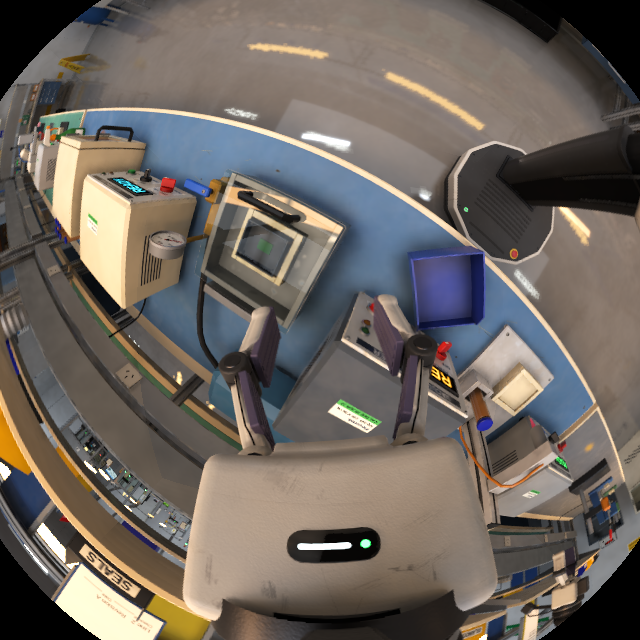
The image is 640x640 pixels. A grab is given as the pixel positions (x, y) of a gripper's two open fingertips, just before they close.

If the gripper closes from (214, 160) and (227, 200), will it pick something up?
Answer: No

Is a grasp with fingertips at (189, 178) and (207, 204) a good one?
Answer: No

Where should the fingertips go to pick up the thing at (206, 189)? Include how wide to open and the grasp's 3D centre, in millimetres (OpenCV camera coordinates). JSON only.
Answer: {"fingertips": [[201, 169], [212, 208]], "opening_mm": 89, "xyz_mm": [-217, -251, 361]}

